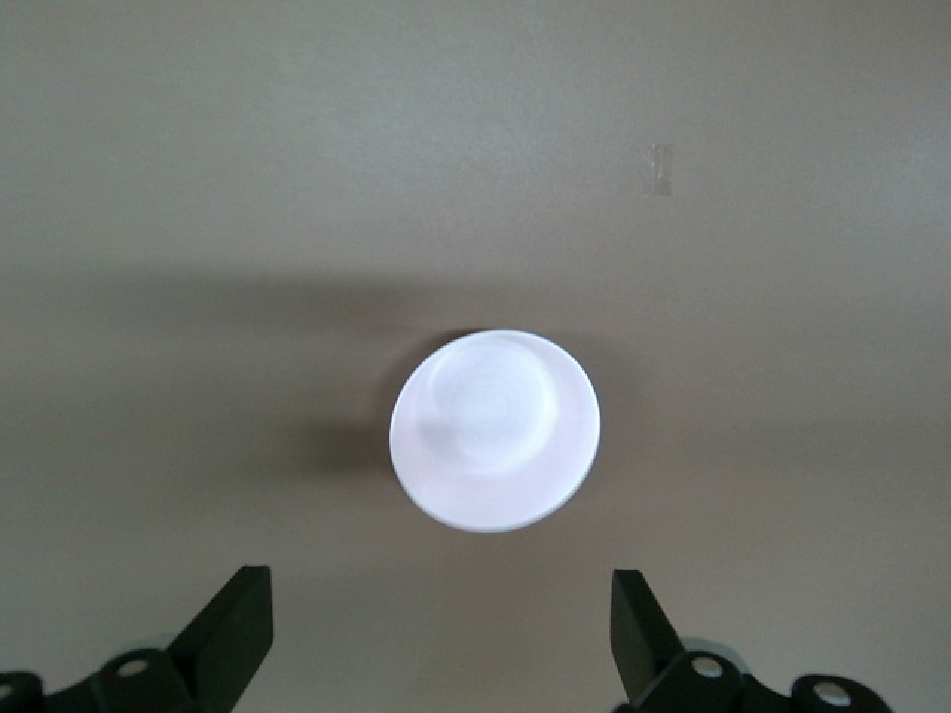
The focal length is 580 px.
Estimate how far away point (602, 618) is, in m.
0.418
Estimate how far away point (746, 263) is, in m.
0.368
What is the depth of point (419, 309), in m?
0.346
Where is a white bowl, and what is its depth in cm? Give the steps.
Pixel: (497, 416)
Opposite edges: (391, 430), (599, 430)
Size in the image = 599 - 391 = 208 px
True size ≈ 12.6 cm
Depth = focal length · true size / size in the image = 580 · 12.6 / 208 = 35.1 cm
